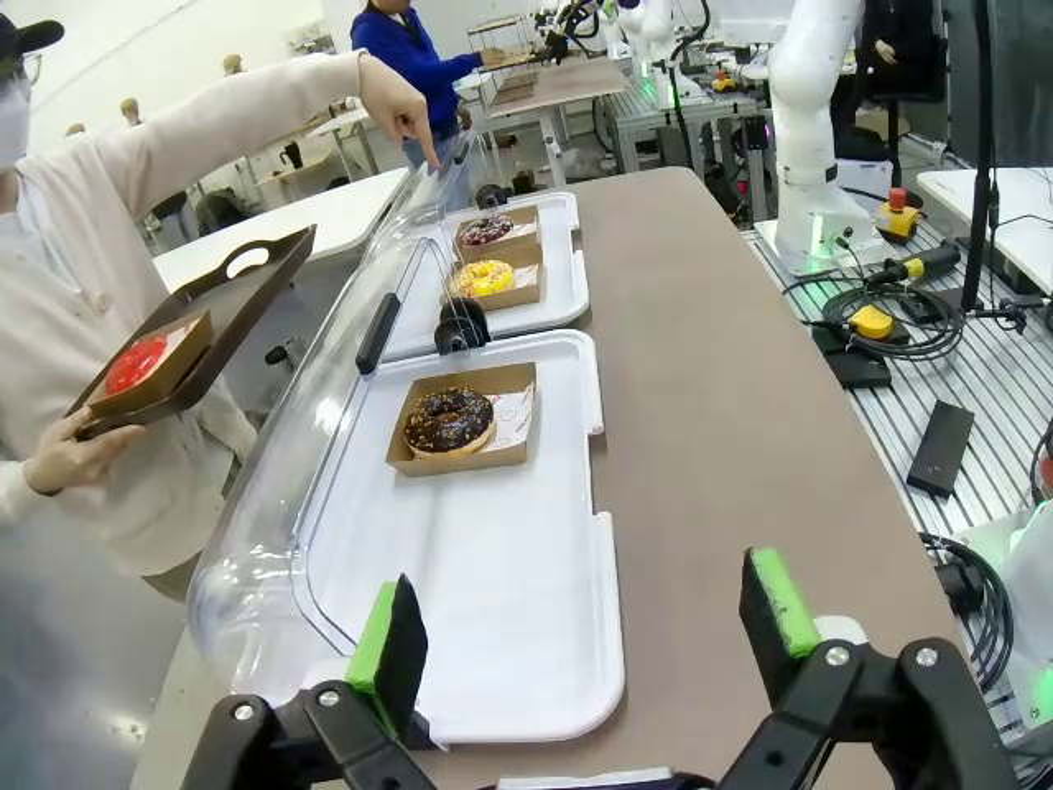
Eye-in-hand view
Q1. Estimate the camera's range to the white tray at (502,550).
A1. roughly 48.4cm

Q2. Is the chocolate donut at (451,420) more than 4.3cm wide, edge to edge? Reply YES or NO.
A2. YES

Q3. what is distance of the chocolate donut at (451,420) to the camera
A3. roughly 58.7cm

